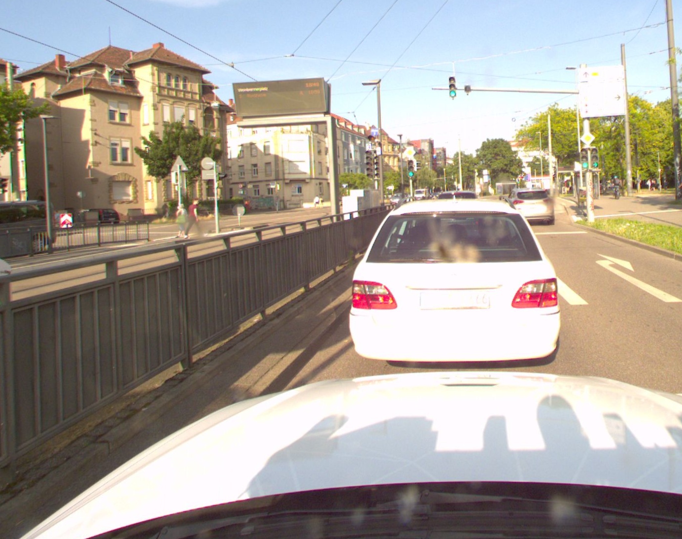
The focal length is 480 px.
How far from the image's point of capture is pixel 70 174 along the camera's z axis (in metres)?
51.6

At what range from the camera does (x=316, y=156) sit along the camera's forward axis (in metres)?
79.3

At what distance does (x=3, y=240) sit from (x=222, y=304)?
15597mm

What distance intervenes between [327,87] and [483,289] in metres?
6.30

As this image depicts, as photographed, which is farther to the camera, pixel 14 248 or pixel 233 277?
pixel 14 248

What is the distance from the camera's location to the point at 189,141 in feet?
147

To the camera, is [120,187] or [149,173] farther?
[120,187]

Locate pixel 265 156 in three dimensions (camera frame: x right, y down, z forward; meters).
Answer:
(-11.24, -17.74, 78.77)

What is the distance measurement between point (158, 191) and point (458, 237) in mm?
52721

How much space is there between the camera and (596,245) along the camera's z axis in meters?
11.7

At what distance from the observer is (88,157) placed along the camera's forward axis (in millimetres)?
49487

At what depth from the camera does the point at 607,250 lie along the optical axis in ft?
35.2

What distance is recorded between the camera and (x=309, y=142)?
77.8 meters

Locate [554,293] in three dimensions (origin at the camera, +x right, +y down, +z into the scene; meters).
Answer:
(1.63, 0.21, 3.46)

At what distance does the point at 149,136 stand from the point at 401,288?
45869 mm

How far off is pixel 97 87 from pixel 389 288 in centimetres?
5290

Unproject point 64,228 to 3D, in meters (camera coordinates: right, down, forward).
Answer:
(-9.27, -1.61, 19.46)

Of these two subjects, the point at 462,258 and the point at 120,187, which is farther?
the point at 120,187

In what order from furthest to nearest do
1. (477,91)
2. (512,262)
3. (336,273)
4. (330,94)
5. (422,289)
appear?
(477,91)
(330,94)
(336,273)
(422,289)
(512,262)

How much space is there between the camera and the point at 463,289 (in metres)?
3.39

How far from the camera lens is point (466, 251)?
141 inches

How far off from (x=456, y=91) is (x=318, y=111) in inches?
438

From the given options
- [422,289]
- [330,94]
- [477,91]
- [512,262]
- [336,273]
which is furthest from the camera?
[477,91]
